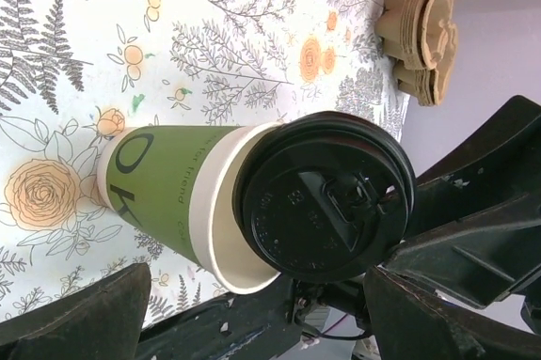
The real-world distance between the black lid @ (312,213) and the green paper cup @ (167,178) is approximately 7.1 cm.
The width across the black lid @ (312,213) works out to 8.2 cm.
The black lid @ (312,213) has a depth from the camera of 17.5 cm.
